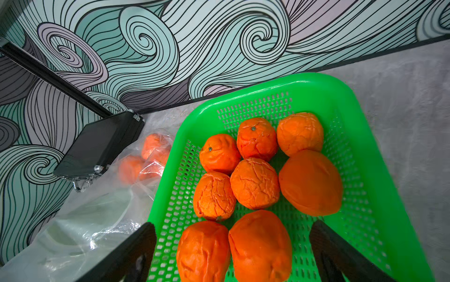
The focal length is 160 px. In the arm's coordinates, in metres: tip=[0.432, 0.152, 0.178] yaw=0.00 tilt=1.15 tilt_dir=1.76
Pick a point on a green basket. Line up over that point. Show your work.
Green basket: at (371, 221)
Where the gripper would land: (266, 247)
Gap right in the image ≈ 0.099 m
Gap up in the image ≈ 0.015 m
Image right, in the arm's axes = (cos(yaw), sin(yaw)) = (cos(0.00), sin(0.00)) = (1.000, 0.000)
Image up, in the arm's axes = (-sin(yaw), cos(yaw)) = (0.000, 1.000)
Move = gap right × image right + gap up × image up = 0.099 × (1.000, 0.000) + 0.015 × (0.000, 1.000) = (0.099, 0.015) m
New position = tip + move = (0.432, 0.152) + (0.099, 0.015) = (0.531, 0.167) m
Distance to move = √(0.099² + 0.015²) = 0.100 m
Lined up before the move (within 0.02 m)? 0.100 ≥ 0.02, so no
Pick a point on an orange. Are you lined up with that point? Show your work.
Orange: at (258, 236)
Where the gripper would land: (266, 247)
Gap right in the image ≈ -0.006 m
Gap up in the image ≈ 0.009 m
Image right, in the arm's axes = (cos(yaw), sin(yaw)) = (cos(0.00), sin(0.00)) = (1.000, 0.000)
Image up, in the arm's axes = (-sin(yaw), cos(yaw)) = (0.000, 1.000)
Move = gap right × image right + gap up × image up = -0.006 × (1.000, 0.000) + 0.009 × (0.000, 1.000) = (-0.006, 0.009) m
New position = tip + move = (0.432, 0.152) + (-0.006, 0.009) = (0.426, 0.161) m
Distance to move = √((-0.006)² + 0.009²) = 0.011 m
Lined up (within 0.02 m)? 0.011 < 0.02, so yes
